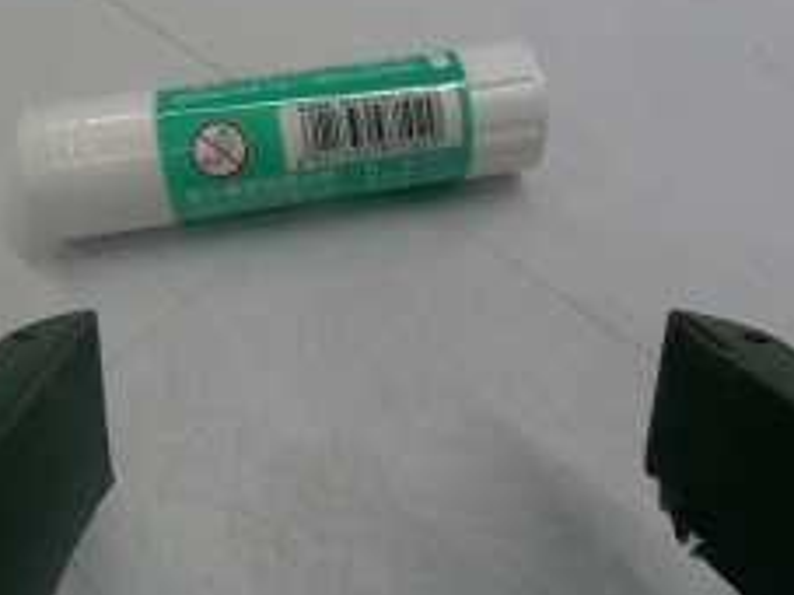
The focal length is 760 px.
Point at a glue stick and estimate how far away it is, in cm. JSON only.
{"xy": [278, 141], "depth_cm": 13.7}
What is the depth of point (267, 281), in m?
0.146
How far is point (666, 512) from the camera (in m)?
0.115
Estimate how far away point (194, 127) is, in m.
0.136
